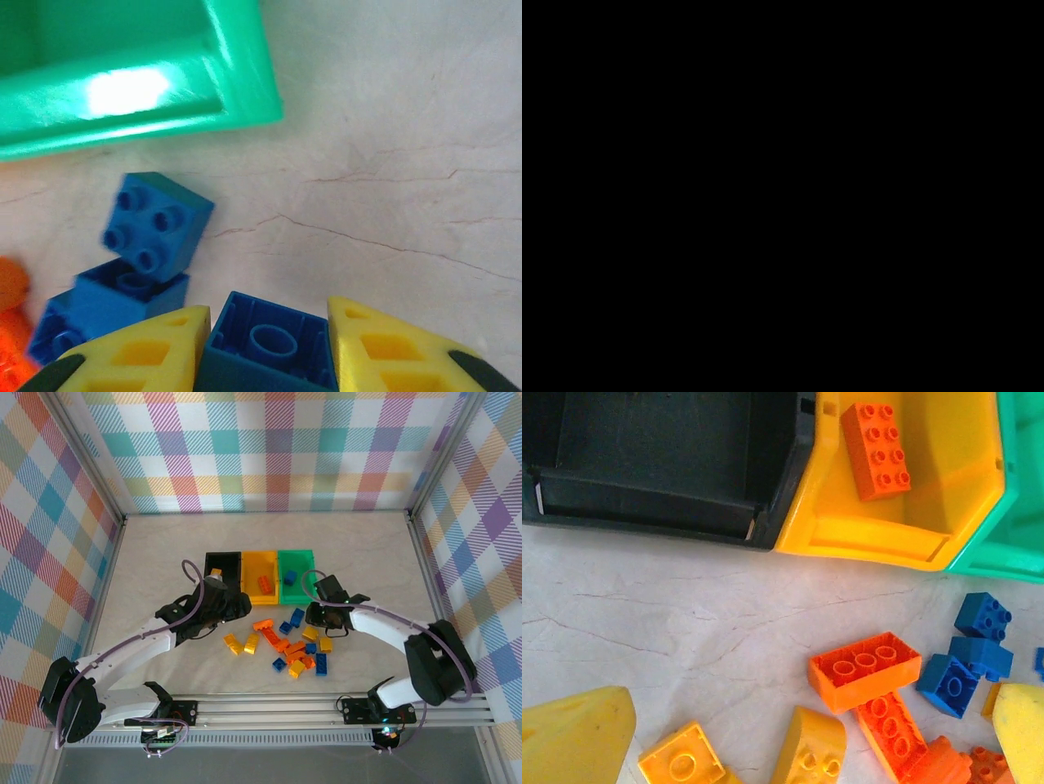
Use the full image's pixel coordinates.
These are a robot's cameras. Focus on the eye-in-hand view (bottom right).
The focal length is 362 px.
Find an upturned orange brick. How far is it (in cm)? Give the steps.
Location: (866, 670)
Endpoints: (816, 688), (918, 654)
Span in pixels = √((918 − 816)² + (688 − 654)²) = 108 px
Actual span ≈ 6.8 cm
Depth = focal length × actual span ÷ span in pixels = 362 × 6.8 ÷ 108 = 22.8 cm
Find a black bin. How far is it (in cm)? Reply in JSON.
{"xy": [660, 512], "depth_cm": 16.8}
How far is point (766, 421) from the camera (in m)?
0.196
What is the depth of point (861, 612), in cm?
24.9
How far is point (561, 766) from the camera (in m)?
0.068
